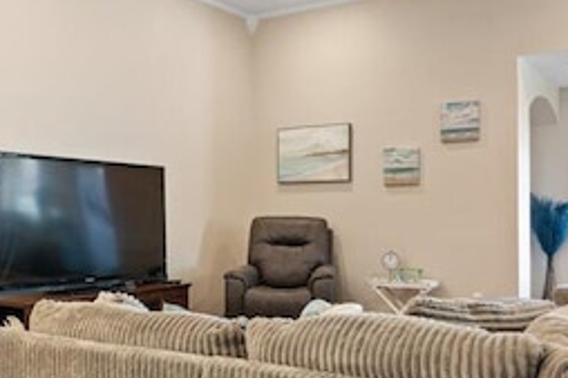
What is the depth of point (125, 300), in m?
2.272
